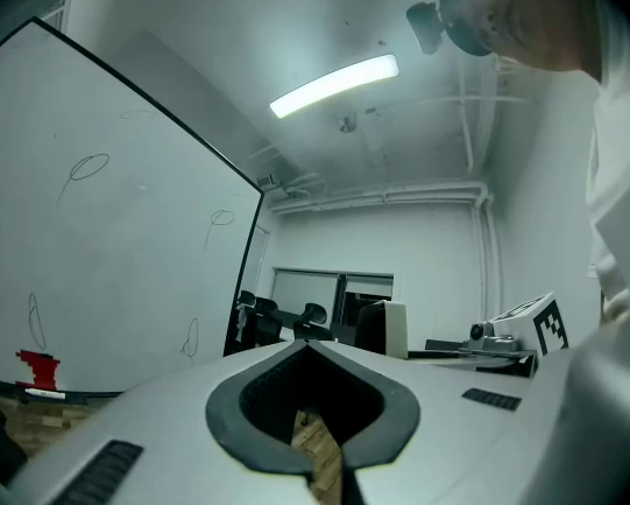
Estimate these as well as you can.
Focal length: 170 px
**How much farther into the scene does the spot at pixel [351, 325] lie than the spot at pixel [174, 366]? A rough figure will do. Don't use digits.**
Two hundred nine centimetres

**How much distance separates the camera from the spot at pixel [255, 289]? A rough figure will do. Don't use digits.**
Three hundred seven centimetres

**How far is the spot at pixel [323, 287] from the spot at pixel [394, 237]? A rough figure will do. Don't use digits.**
One hundred thirty-seven centimetres

